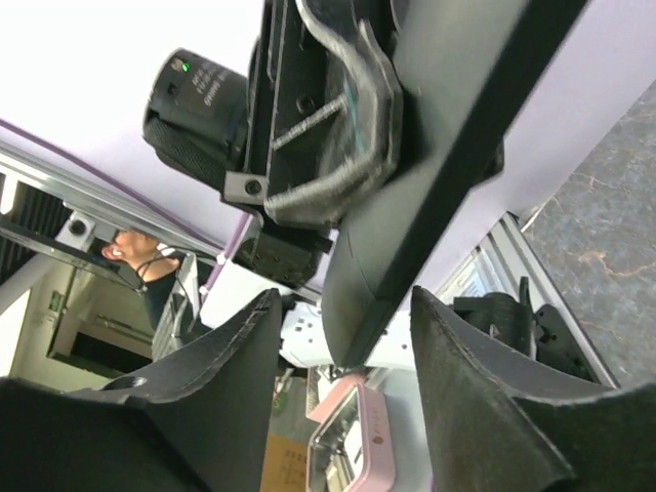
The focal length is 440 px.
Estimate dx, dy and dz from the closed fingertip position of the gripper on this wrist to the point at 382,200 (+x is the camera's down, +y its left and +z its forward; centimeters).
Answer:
(-2.8, -0.7, -4.6)

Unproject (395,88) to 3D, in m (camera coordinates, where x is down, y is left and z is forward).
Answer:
(-0.031, -0.013, 0.085)

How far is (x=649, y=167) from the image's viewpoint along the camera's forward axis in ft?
1.53

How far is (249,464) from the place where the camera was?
0.330 feet

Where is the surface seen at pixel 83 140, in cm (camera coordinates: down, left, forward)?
(-15.2, 35.3, 65.5)

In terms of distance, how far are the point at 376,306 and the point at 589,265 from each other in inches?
18.24

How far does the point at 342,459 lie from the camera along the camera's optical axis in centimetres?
75.8

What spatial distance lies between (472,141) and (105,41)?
63.8 centimetres

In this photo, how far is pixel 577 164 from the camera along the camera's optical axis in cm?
62.9

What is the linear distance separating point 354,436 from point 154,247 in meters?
0.46

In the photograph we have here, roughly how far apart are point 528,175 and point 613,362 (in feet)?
1.06

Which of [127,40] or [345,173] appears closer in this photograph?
[345,173]

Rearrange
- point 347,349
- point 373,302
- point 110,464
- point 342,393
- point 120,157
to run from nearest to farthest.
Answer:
point 110,464, point 373,302, point 347,349, point 120,157, point 342,393

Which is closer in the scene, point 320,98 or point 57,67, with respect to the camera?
point 320,98

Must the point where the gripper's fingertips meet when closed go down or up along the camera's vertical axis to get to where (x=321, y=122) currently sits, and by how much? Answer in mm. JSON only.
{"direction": "up", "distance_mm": 52}

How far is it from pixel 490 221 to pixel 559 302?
0.22 meters

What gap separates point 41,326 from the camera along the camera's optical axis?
4379mm

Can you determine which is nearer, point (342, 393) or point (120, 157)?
point (120, 157)

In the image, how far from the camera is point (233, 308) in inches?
16.70

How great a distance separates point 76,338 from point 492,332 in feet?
16.48

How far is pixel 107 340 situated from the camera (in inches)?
183.62

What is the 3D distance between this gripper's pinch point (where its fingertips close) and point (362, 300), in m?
0.03

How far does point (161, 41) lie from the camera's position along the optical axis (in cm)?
56.7

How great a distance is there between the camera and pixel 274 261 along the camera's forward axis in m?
0.30

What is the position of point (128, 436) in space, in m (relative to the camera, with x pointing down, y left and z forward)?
(0.021, 0.022, 0.050)

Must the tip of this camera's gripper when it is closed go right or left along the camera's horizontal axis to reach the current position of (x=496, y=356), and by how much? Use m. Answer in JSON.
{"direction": "right", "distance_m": 0.028}

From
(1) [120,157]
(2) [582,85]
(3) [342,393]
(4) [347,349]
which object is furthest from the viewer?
(3) [342,393]
